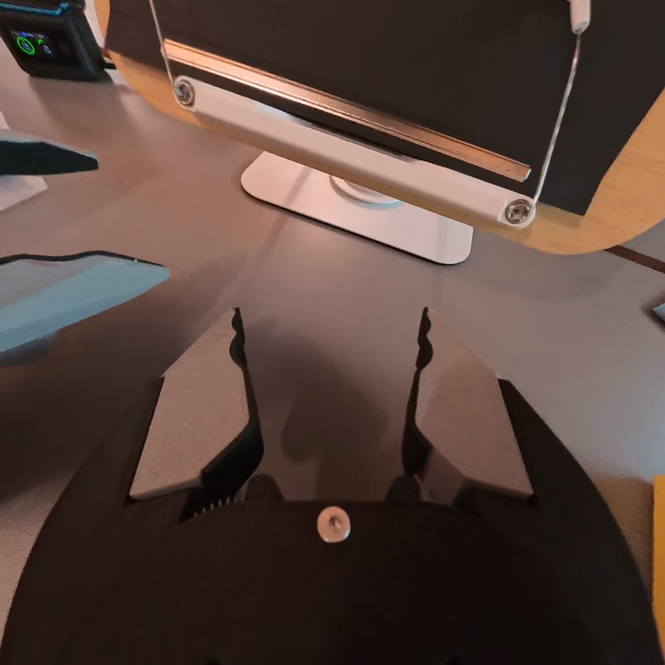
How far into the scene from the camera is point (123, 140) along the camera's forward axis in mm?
274

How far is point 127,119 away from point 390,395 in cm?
38.2

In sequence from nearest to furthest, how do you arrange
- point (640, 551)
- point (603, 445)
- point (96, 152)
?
1. point (640, 551)
2. point (603, 445)
3. point (96, 152)

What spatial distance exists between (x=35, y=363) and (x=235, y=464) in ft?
0.575

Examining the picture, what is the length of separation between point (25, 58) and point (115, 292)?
406mm

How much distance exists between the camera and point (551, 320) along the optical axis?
23.2 centimetres

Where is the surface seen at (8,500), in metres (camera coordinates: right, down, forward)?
(-0.150, 0.078, 0.130)

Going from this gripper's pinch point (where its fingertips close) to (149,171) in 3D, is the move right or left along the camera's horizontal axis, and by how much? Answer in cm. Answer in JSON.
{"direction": "left", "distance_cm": 16.8}

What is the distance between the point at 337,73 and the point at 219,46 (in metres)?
0.069

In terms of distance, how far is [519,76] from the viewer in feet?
0.439

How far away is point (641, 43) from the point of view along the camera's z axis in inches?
4.80

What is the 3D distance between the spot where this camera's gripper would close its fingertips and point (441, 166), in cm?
9.8

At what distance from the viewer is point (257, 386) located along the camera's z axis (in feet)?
0.565

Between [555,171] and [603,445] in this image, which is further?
[603,445]

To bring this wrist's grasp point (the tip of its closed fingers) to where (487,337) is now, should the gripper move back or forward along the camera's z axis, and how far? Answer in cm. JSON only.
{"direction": "forward", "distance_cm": 6.2}

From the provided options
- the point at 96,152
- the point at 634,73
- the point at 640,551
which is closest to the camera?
the point at 634,73

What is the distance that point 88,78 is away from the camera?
0.314 meters

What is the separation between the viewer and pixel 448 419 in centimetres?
7.4

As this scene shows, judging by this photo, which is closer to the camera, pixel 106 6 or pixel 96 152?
pixel 106 6

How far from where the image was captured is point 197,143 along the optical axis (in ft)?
0.946

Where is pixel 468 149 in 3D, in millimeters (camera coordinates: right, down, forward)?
(73, -98, 149)

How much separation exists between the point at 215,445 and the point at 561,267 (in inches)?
13.06

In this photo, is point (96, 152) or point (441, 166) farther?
point (96, 152)

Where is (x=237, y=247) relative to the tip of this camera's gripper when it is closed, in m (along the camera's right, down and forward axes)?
(-0.076, -0.054, 0.073)

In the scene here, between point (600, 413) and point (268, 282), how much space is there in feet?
0.833

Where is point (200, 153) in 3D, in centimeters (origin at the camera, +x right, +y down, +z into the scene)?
(-13.3, -18.0, 28.1)

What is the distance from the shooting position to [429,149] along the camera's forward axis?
151 mm
